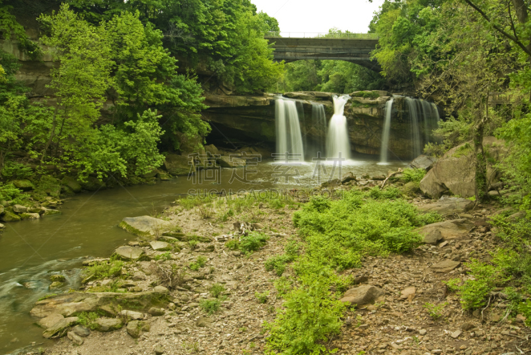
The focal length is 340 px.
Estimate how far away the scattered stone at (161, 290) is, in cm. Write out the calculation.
Opposite edges: (153, 287), (168, 292)
Real size ≈ 32.8 cm
Size in the image = √((168 - 153)² + (292 - 287)²) = 16 px
Distance from the camera = focal length × real size / size in the image = 340 × 32.8 / 16 = 697.0 cm
